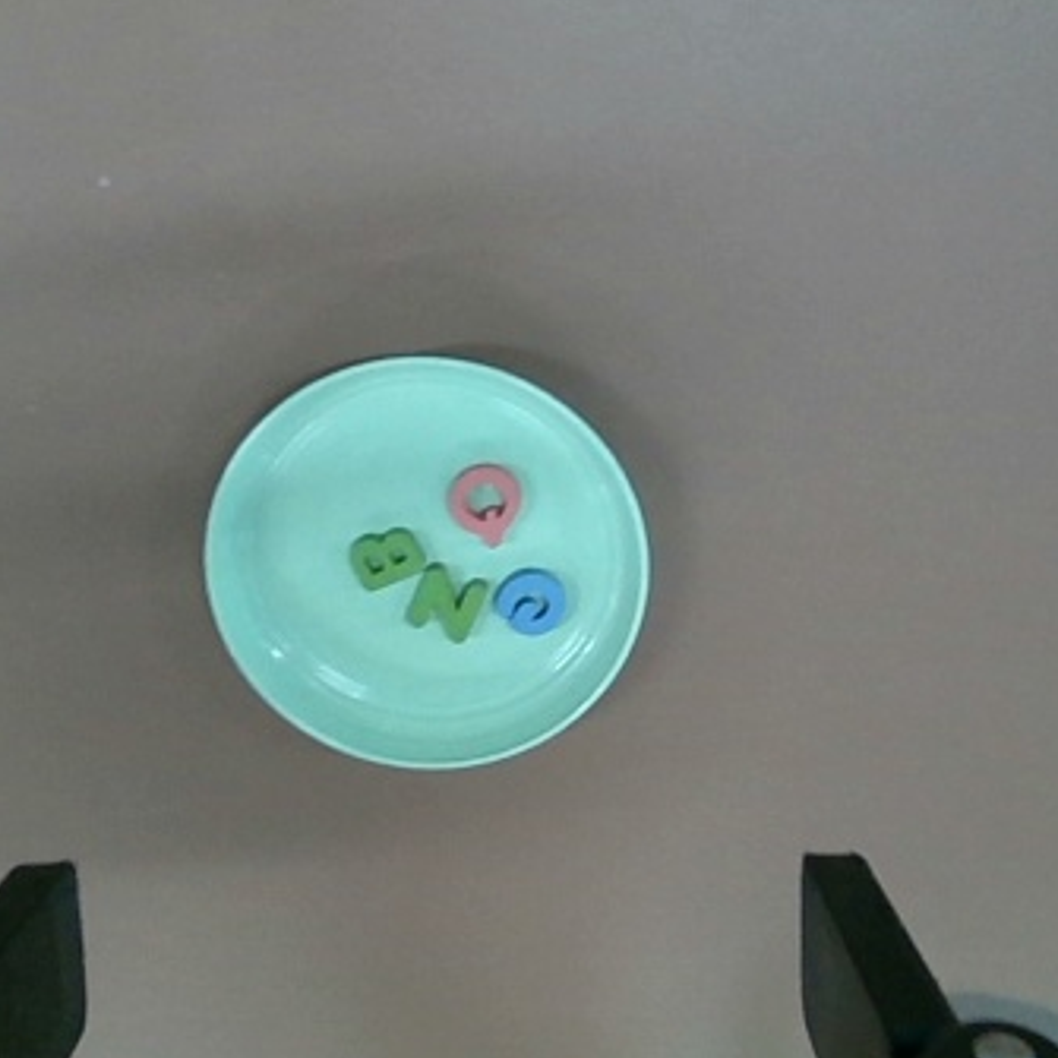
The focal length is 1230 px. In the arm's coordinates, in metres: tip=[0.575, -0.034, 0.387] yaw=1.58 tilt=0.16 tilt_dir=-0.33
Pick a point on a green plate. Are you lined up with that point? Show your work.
Green plate: at (298, 655)
Where the gripper would land: (535, 333)
Gap right in the picture: about -0.114 m
Gap up in the picture: about -0.152 m
Picture right, in the arm's axes = (cos(yaw), sin(yaw)) = (cos(1.58), sin(1.58)) = (-0.009, 1.000)
Picture up, in the arm's axes = (-sin(yaw), cos(yaw)) = (-1.000, -0.009)
Move = gap right * picture right + gap up * picture up = -0.114 * (-0.009, 1.000) + (-0.152) * (-1.000, -0.009) = (0.153, -0.113) m
Goal = tip + move = (0.575, -0.034) + (0.153, -0.113) = (0.728, -0.147) m
Distance to move = sqrt(0.153^2 + (-0.113)^2) = 0.190 m
Lined up (within 0.02 m)? 0.190 >= 0.02, so no
